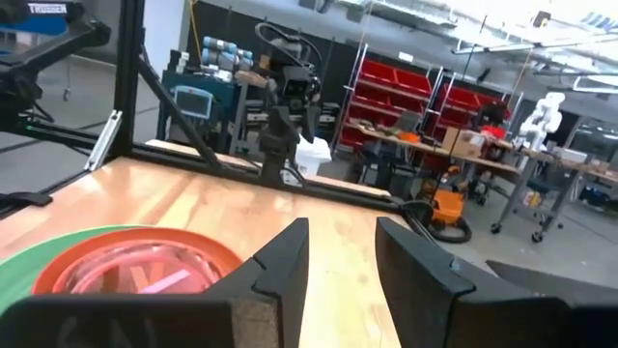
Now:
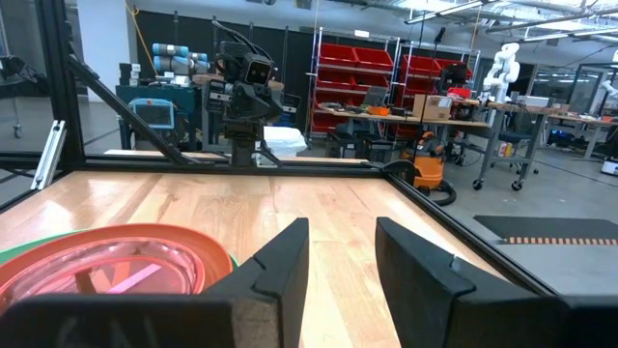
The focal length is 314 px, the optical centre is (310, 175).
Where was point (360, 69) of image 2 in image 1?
[398, 91]
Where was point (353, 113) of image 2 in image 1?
[383, 135]
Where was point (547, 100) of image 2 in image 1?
[586, 156]
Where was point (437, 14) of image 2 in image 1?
[486, 50]
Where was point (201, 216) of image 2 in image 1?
[226, 225]
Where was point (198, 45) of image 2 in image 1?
[245, 42]
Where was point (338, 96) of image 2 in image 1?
[371, 114]
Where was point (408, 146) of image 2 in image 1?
[432, 177]
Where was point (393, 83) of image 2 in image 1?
[428, 110]
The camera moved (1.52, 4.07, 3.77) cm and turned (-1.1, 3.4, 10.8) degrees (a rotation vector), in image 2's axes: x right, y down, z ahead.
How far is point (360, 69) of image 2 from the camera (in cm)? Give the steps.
Match in image 1: (398, 91)
Lens distortion: small
Corrected for the turn = (398, 91) rotated by (1.1, -3.4, -10.8) degrees = (361, 73)
Shift in y = 73 - 69 = 4 px, too small to triangulate
Estimated depth ≈ 444.3 cm
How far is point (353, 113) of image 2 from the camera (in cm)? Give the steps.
Match in image 1: (383, 135)
Lens distortion: small
Corrected for the turn = (383, 135) rotated by (1.1, -3.4, -10.8) degrees = (355, 118)
Shift in y = 118 - 113 = 5 px, too small to triangulate
Estimated depth ≈ 314.8 cm
